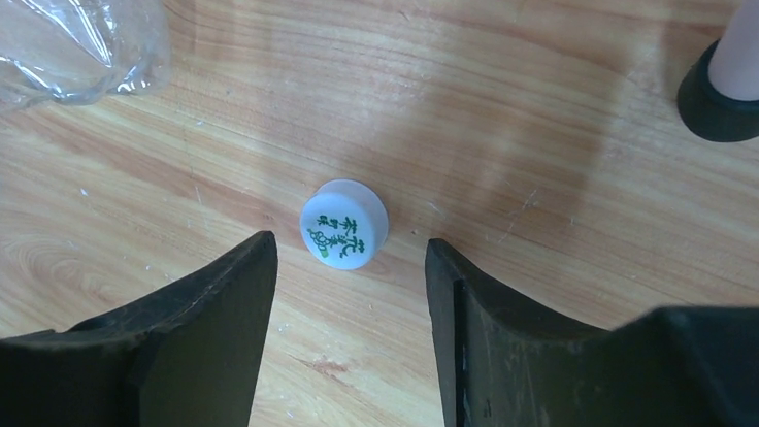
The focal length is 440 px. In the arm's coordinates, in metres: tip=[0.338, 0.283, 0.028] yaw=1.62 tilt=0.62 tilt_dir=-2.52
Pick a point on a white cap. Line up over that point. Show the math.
White cap: pixel (344, 220)
Going straight down, the gripper lands at: (349, 242)
Gap right in the picture ≈ -0.001 m
Gap up in the picture ≈ 0.009 m
Picture right, in the arm's axes = (cos(yaw), sin(yaw)) = (cos(1.62), sin(1.62)) = (-0.049, 0.999)
Picture up, in the arm's axes = (-sin(yaw), cos(yaw)) = (-0.999, -0.049)
Move = gap right · picture right + gap up · picture up = -0.001 · (-0.049, 0.999) + 0.009 · (-0.999, -0.049) = (-0.009, -0.001) m
New position = tip + move = (0.338, 0.283) + (-0.009, -0.001) = (0.329, 0.282) m
Distance to move = √((-0.009)² + (-0.001)²) = 0.009 m
Lined up already (within 0.02 m)? 0.009 < 0.02, so yes
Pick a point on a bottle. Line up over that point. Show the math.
Bottle: pixel (51, 24)
Going straight down, the gripper lands at: (349, 242)
Gap right in the picture ≈ -0.069 m
Gap up in the picture ≈ 0.070 m
Picture right, in the arm's axes = (cos(yaw), sin(yaw)) = (cos(1.62), sin(1.62)) = (-0.049, 0.999)
Picture up, in the arm's axes = (-sin(yaw), cos(yaw)) = (-0.999, -0.049)
Move = gap right · picture right + gap up · picture up = -0.069 · (-0.049, 0.999) + 0.070 · (-0.999, -0.049) = (-0.067, -0.072) m
New position = tip + move = (0.338, 0.283) + (-0.067, -0.072) = (0.271, 0.211) m
Distance to move = √((-0.067)² + (-0.072)²) = 0.098 m
Lined up already (within 0.02 m)? 0.098 ≥ 0.02, so no
